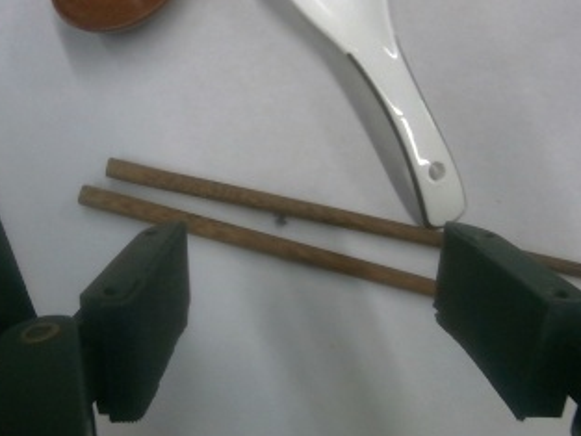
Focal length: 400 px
* **farther from lens, pixel column 533, row 333 or pixel column 457, row 412:** pixel column 457, row 412
* **the white ceramic spoon located at column 398, row 99 / pixel column 507, row 71 distance (mm):** 54
* **the white ceramic spoon located at column 398, row 99 distance from viewpoint (mm):** 138
